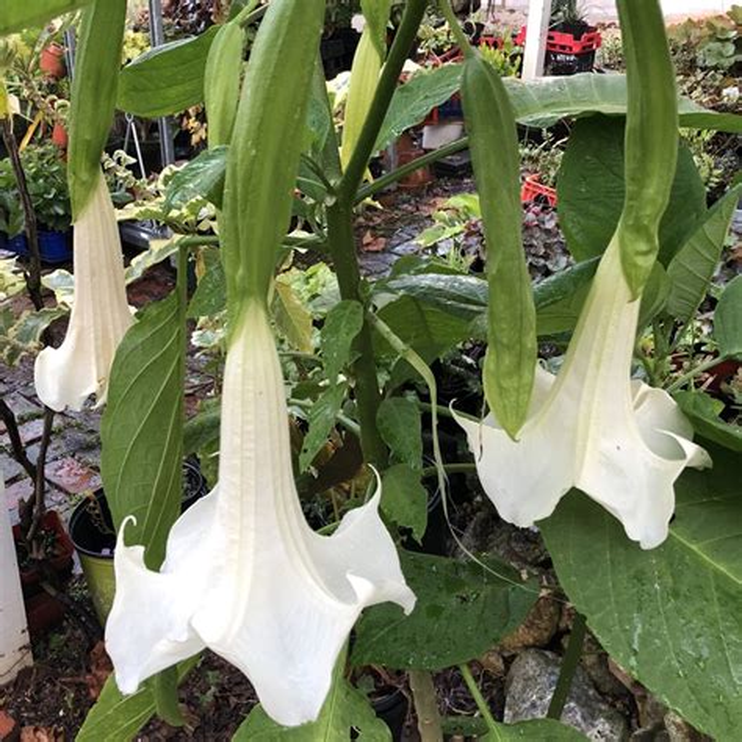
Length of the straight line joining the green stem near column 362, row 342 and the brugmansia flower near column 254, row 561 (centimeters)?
The Euclidean distance from the green stem near column 362, row 342 to the brugmansia flower near column 254, row 561 measures 23.1 centimeters.

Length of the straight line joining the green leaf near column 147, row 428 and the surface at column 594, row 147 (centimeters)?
The Euclidean distance from the green leaf near column 147, row 428 to the surface at column 594, row 147 measures 36.4 centimeters.

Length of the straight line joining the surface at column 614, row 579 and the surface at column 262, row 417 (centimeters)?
The Euclidean distance from the surface at column 614, row 579 to the surface at column 262, row 417 measures 26.2 centimeters.

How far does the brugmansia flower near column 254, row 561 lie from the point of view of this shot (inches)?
The brugmansia flower near column 254, row 561 lies at roughly 31.0 inches from the camera.

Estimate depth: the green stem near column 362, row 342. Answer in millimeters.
The depth of the green stem near column 362, row 342 is 974 millimeters.

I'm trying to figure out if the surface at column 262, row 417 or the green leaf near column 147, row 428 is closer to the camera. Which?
Of the surface at column 262, row 417 and the green leaf near column 147, row 428, the shallower in depth is the surface at column 262, row 417.

